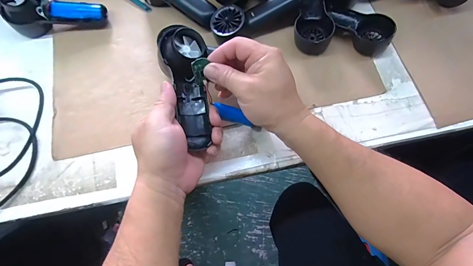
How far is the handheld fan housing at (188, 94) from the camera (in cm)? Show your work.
Edge pixels: (182, 25), (190, 150)
Real span ≈ 15.6 cm
Span in the image = √((190 - 182)² + (150 - 25)²) = 125 px
Focal length ≈ 270 px
Distance = focal length × real span / span in the image = 270 × 15.6 / 125 = 33.7 cm
